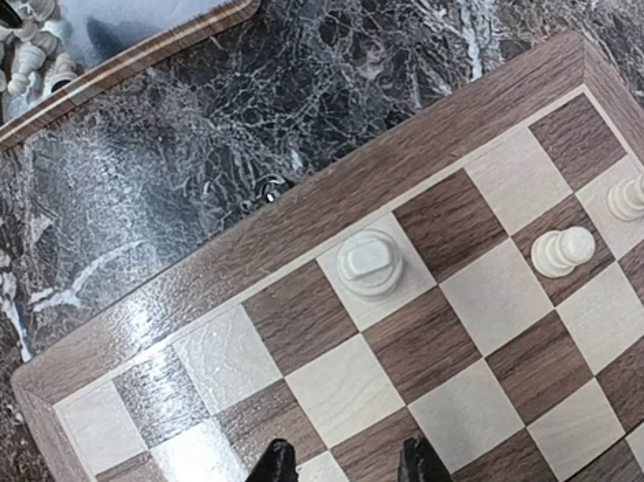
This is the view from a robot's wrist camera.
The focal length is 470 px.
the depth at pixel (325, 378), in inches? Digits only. 6.1
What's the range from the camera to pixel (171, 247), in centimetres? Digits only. 19.5
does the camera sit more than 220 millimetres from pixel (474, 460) no
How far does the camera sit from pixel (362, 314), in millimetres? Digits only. 157
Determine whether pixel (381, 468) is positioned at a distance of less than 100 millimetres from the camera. no
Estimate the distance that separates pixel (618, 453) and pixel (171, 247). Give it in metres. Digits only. 0.197
